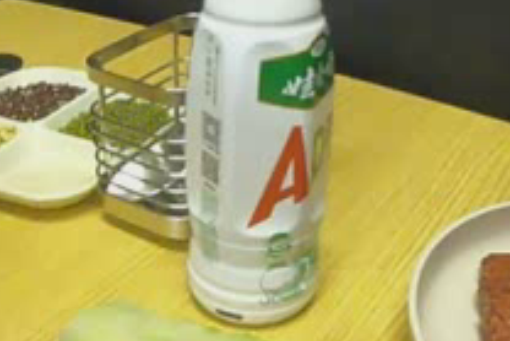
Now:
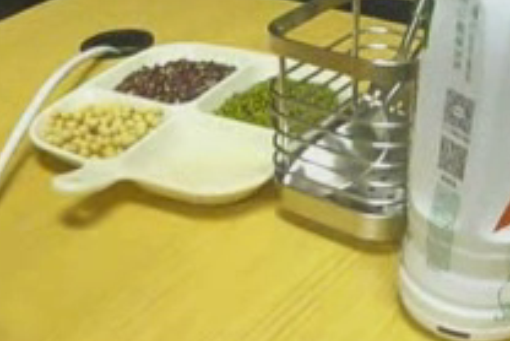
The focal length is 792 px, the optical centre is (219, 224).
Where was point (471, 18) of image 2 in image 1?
[216, 54]
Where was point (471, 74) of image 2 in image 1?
[218, 100]
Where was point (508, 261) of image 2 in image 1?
[264, 253]
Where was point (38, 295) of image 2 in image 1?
out of view
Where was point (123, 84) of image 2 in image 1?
out of view
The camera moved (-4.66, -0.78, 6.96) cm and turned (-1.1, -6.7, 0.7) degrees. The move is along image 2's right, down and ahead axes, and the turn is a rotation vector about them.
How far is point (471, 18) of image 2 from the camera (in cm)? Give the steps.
In image 1: (216, 54)
Lens distortion: too large to triangulate
Depth ≈ 23.7 cm
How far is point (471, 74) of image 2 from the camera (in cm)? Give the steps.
In image 1: (218, 100)
Lens distortion: too large to triangulate
Depth ≈ 24.8 cm
